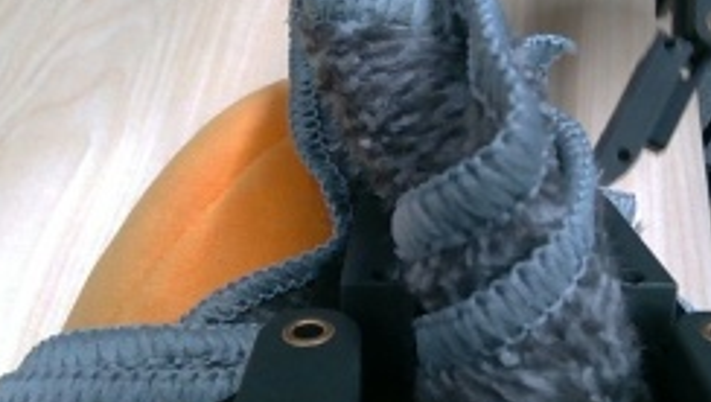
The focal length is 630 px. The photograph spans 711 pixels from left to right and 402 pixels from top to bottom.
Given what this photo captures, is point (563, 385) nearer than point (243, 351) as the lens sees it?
Yes

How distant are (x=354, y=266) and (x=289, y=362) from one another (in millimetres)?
16

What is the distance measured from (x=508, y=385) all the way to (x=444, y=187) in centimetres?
2.3

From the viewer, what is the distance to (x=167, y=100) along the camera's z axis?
9.56 inches

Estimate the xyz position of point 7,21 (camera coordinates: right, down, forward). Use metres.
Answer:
(-0.133, -0.069, 0.257)

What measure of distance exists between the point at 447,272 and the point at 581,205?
0.018 m

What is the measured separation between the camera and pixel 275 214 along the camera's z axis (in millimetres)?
126

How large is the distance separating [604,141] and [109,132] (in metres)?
0.175

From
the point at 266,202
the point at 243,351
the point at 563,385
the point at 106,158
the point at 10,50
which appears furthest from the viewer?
the point at 10,50

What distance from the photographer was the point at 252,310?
10.4 centimetres

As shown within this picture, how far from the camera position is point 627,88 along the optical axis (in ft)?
0.432

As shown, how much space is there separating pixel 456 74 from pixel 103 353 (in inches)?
2.37

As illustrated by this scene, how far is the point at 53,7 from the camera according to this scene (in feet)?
0.859

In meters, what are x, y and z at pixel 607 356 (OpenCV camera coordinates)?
(0.028, 0.017, 0.067)

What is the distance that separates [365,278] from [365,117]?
0.021 metres

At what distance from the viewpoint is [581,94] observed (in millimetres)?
254

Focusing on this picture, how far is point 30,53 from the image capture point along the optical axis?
0.250 meters

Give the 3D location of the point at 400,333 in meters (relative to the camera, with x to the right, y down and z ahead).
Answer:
(0.006, 0.016, 0.077)

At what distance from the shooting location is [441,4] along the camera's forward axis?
8.7cm

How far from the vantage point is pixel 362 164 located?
8.6cm

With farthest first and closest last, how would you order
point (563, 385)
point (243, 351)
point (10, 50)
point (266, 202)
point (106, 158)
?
point (10, 50) → point (106, 158) → point (266, 202) → point (243, 351) → point (563, 385)

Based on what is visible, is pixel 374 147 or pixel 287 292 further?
pixel 287 292

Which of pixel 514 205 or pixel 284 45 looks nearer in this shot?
pixel 514 205
